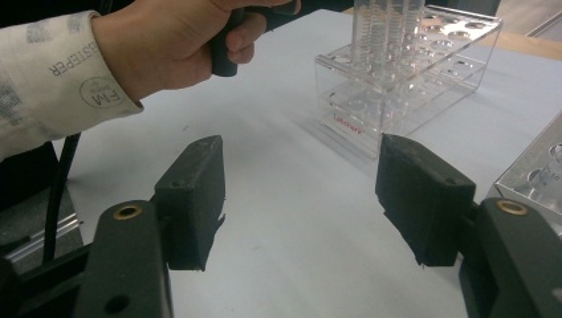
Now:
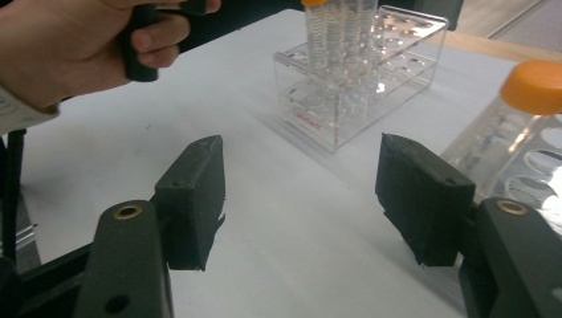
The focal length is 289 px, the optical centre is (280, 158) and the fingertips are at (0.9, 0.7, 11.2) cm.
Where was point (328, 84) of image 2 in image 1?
[373, 88]
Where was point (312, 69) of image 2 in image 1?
[356, 72]
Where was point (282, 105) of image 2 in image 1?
[321, 108]
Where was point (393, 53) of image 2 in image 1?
[441, 56]
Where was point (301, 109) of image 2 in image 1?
[341, 113]
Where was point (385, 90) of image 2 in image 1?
[429, 94]
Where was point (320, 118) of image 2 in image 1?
[361, 123]
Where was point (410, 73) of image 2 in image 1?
[457, 77]
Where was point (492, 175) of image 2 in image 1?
out of view
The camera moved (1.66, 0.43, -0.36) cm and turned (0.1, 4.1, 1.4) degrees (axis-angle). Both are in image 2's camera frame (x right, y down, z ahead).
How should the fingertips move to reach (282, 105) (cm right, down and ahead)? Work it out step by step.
In image 1: (321, 108)
Lens distortion: small
With the camera's turn undone = (321, 108) rotated by (-0.1, -4.1, -1.4) degrees = (299, 108)
Parallax in x = 299 - 282 = 17 px
Pixels from centre = 299 - 280 = 19 px
Depth = (focal length · move right - pixels from centre · move ahead) / parallax = (289 · 1.66 - 19 · (-0.36)) / 17 = (479.74 - (-6.84)) / 17 = 486.58 / 17 = 28.6 cm
Right of the camera = (x - centre x) · depth / focal length = (282 - 280) · 28.6 / 289 = 0.2 cm
Down from the camera = (y - centre y) · depth / focal length = (105 - 158) · 28.6 / 289 = -5.2 cm
Offset = (right, down, depth) - fingertips = (0.2, -5.2, 28.6) - (0.9, 0.7, 11.2) = (-0.7, -5.9, 17.4) cm
Would the fingertips close on that exact spot? no
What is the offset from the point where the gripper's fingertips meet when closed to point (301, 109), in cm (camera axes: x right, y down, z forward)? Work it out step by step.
In image 1: (341, 113)
Lens distortion: small
With the camera's turn undone = (341, 113) rotated by (-0.1, -4.1, -1.4) degrees = (319, 113)
Parallax in x = 319 - 301 = 18 px
Pixels from centre = 319 - 280 = 39 px
Depth = (focal length · move right - pixels from centre · move ahead) / parallax = (289 · 1.66 - 39 · (-0.36)) / 18 = (479.74 - (-14.04)) / 18 = 493.78 / 18 = 27.4 cm
Right of the camera = (x - centre x) · depth / focal length = (301 - 280) · 27.4 / 289 = 2.0 cm
Down from the camera = (y - centre y) · depth / focal length = (109 - 158) · 27.4 / 289 = -4.6 cm
Offset = (right, down, depth) - fingertips = (2.0, -4.6, 27.4) - (0.9, 0.7, 11.2) = (1.1, -5.3, 16.2) cm
Would the fingertips close on that exact spot? no
